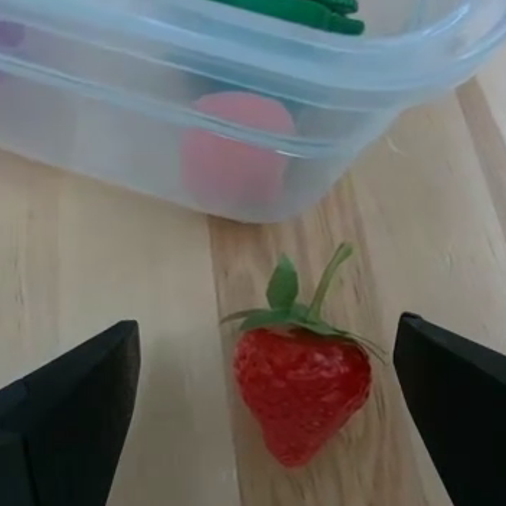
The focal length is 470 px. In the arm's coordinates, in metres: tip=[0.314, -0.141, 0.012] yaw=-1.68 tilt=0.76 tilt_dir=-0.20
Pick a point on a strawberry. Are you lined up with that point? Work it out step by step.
Strawberry: pixel (303, 381)
Where the gripper would land if lowered vertically: (264, 339)
Gap right in the image ≈ 0.007 m
Gap up in the image ≈ -0.011 m
Image right, in the arm's axes = (cos(yaw), sin(yaw)) = (cos(-1.68), sin(-1.68)) = (-0.109, -0.994)
Image up, in the arm's axes = (-sin(yaw), cos(yaw)) = (0.994, -0.109)
Move = gap right × image right + gap up × image up = 0.007 × (-0.109, -0.994) + (-0.011) × (0.994, -0.109) = (-0.012, -0.006) m
Target = tip + move = (0.314, -0.141) + (-0.012, -0.006) = (0.302, -0.147) m
Distance to move = √((-0.012)² + (-0.006)²) = 0.013 m
Lined up (within 0.02 m)? 0.013 < 0.02, so yes
